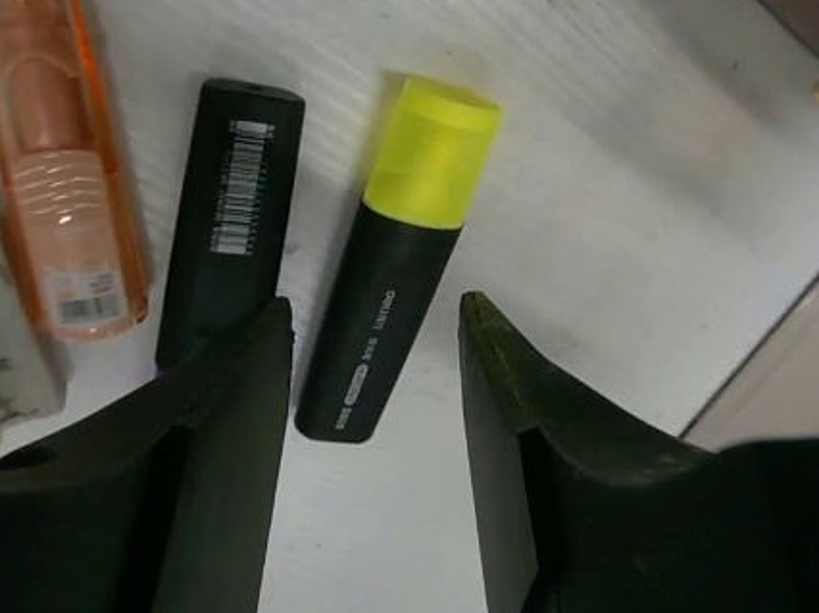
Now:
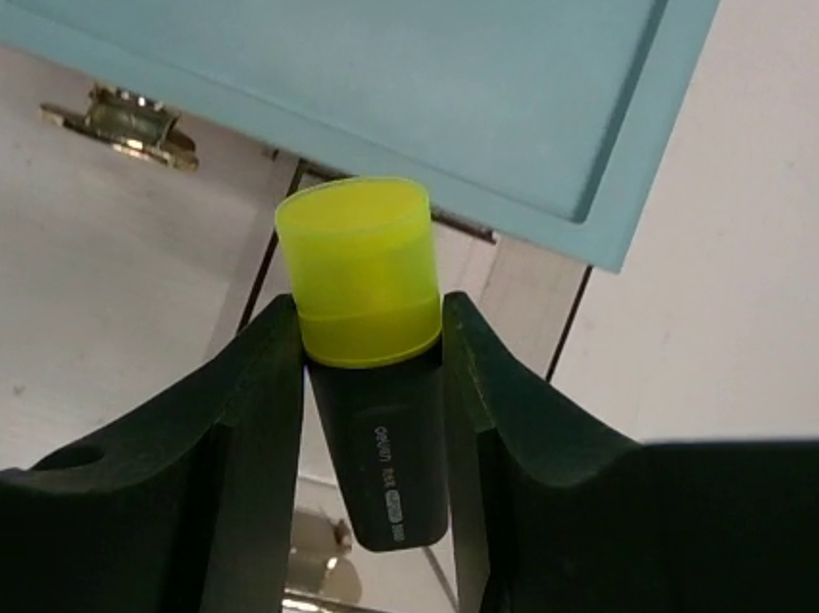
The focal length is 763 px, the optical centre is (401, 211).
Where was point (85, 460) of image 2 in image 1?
on the gripper
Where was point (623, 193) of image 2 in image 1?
out of view
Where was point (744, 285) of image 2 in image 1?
out of view
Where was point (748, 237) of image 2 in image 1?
out of view
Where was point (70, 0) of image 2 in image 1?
out of view
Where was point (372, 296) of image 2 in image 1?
moved
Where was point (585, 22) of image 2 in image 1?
out of view
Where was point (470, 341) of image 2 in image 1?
on the gripper
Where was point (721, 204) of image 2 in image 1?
out of view
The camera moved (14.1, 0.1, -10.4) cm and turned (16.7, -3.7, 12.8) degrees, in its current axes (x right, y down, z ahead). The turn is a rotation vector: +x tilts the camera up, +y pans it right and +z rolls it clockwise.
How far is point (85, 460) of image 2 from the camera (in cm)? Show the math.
Match in image 1: it moves with the camera, so can't triangulate
Depth ≈ 7.1 cm
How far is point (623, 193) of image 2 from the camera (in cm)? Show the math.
Match in image 1: out of view, so can't triangulate
Depth ≈ 18.4 cm
